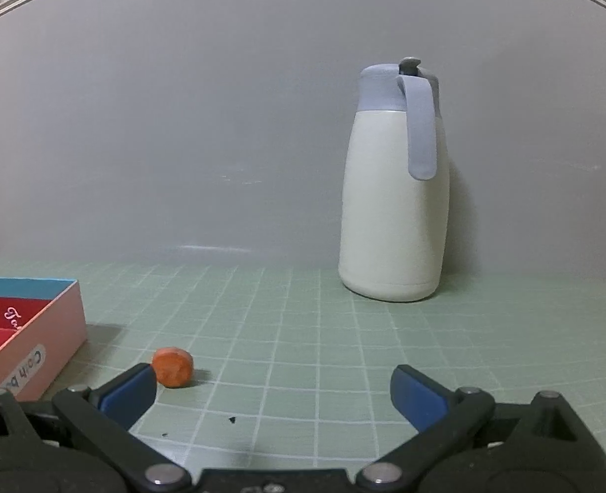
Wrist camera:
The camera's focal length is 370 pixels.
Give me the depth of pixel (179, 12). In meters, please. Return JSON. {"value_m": 0.473}
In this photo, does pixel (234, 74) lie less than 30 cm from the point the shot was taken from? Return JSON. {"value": false}
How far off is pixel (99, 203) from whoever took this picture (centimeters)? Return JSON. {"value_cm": 55.2}
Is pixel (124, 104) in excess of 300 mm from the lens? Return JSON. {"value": true}
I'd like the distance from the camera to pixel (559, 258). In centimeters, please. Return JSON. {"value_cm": 51.3}
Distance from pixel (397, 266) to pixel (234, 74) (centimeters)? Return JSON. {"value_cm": 35.4}
